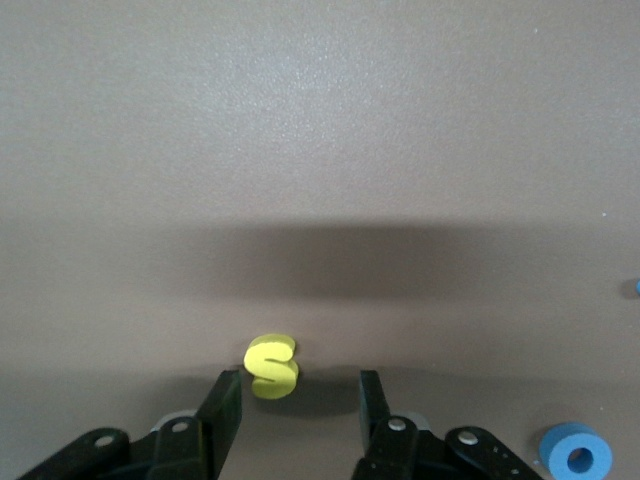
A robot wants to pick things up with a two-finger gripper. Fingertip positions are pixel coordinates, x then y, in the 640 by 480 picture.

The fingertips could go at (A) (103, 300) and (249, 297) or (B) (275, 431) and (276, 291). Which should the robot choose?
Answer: B

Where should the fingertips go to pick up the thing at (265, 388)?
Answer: [[223, 372], [323, 355]]

